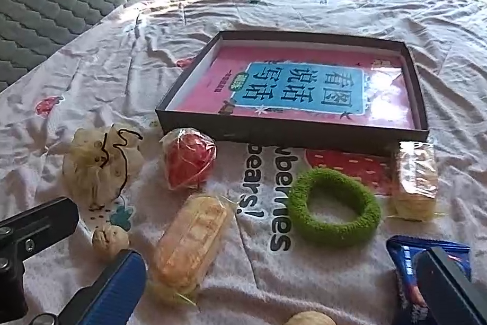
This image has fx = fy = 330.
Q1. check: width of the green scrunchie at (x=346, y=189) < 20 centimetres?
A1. Yep

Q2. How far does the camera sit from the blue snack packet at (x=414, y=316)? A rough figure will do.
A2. 18 centimetres

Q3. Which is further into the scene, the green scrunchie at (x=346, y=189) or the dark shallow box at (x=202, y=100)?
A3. The dark shallow box

